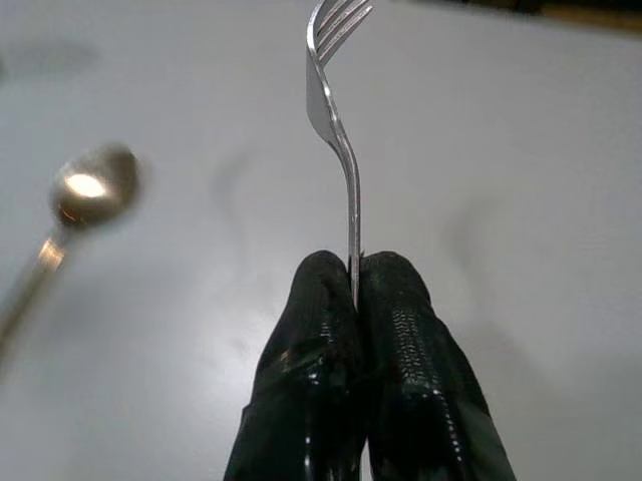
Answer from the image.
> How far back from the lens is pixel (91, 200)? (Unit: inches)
8 inches
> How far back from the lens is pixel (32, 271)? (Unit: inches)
7 inches
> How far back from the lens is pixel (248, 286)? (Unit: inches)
7 inches
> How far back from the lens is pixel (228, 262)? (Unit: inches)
8 inches
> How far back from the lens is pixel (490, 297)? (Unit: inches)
8 inches
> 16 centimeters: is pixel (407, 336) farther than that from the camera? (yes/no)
No
